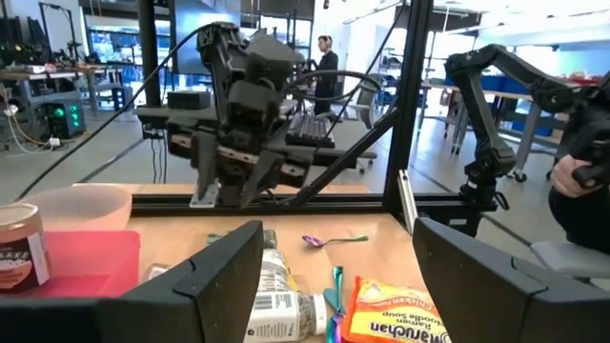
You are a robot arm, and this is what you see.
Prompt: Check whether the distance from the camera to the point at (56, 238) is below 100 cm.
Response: Yes

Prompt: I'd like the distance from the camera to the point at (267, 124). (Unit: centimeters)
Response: 38.2

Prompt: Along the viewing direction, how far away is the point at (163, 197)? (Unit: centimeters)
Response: 66.2

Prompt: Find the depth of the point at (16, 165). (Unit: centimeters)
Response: 302.1

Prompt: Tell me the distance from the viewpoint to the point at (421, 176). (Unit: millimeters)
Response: 3460

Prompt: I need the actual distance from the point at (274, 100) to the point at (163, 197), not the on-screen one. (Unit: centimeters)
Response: 42.7

